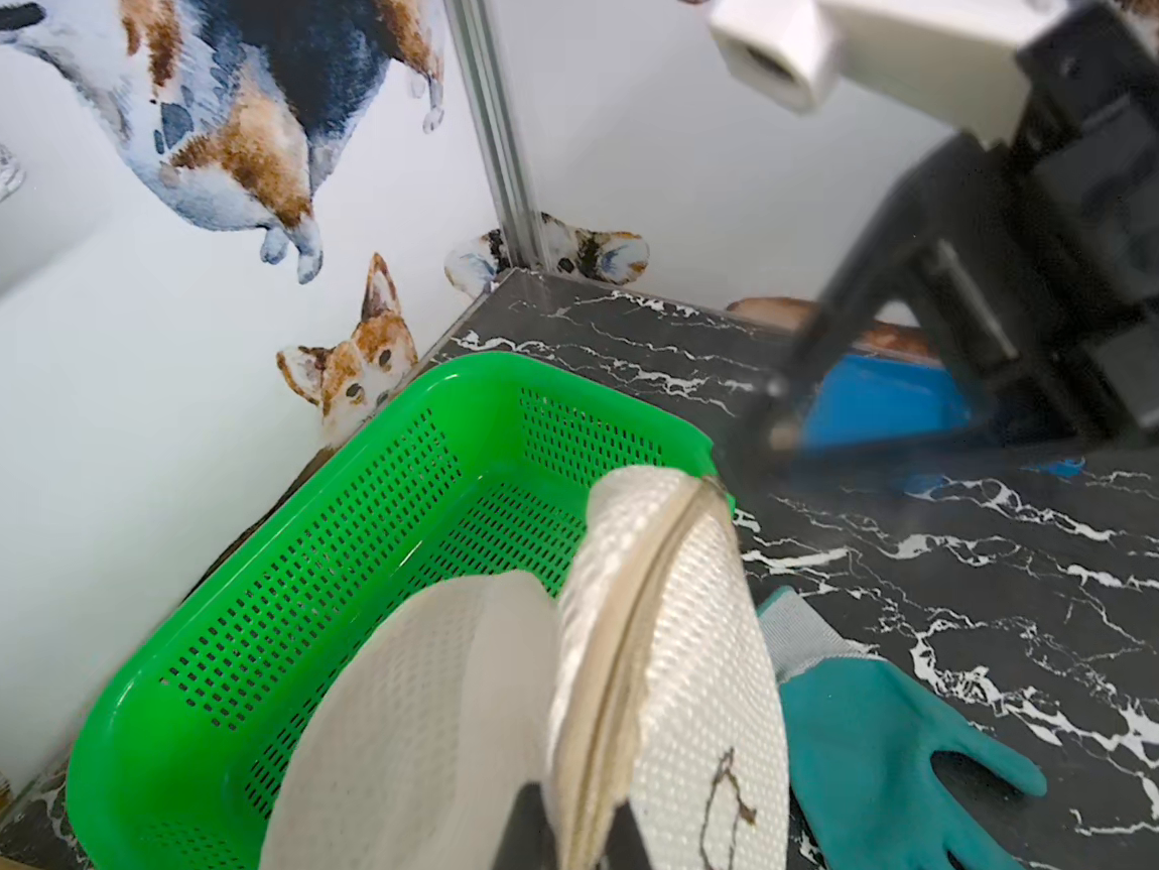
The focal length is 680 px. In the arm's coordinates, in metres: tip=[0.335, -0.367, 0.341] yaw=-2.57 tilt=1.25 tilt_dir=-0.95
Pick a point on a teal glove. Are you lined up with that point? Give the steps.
Teal glove: pixel (870, 726)
Spot straight below the gripper: (577, 820)
Error right in the picture ≈ 0.127 m
Error up in the picture ≈ 0.137 m
Picture right, in the arm's axes = (cos(yaw), sin(yaw)) = (cos(-2.57), sin(-2.57)) = (-0.841, -0.541)
Picture up, in the arm's axes = (-sin(yaw), cos(yaw)) = (0.541, -0.841)
Move = error right · picture right + error up · picture up = 0.127 · (-0.841, -0.541) + 0.137 · (0.541, -0.841) = (-0.033, -0.184) m
New position = tip + move = (0.335, -0.367) + (-0.033, -0.184) = (0.302, -0.551) m
Distance to move = √((-0.033)² + (-0.184)²) = 0.187 m
Lined up (within 0.02 m)? 0.187 ≥ 0.02, so no
